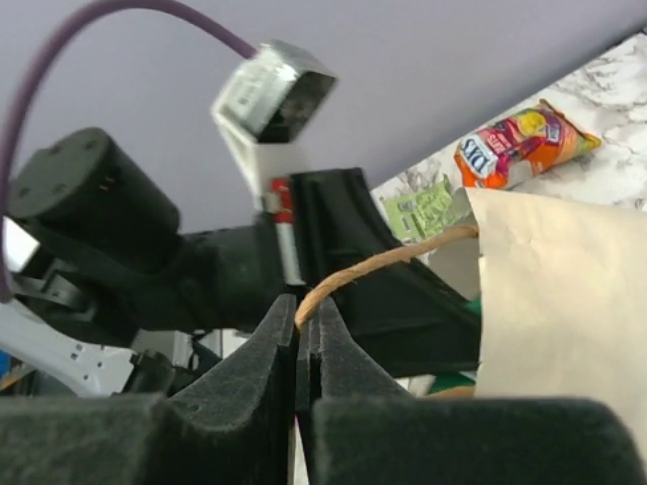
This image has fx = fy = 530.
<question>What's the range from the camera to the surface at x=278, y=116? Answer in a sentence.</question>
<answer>It's 23.4 cm away.</answer>
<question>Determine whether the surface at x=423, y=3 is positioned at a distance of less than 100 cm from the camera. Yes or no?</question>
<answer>Yes.</answer>
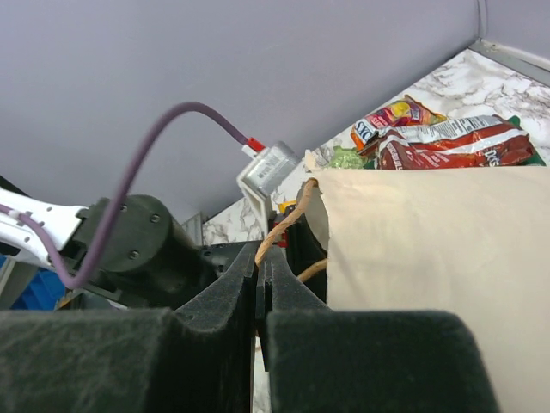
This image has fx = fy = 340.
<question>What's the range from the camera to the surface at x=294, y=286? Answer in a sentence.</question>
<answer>It's 9.5 cm away.</answer>
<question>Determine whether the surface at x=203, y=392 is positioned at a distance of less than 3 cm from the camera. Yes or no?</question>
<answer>No.</answer>
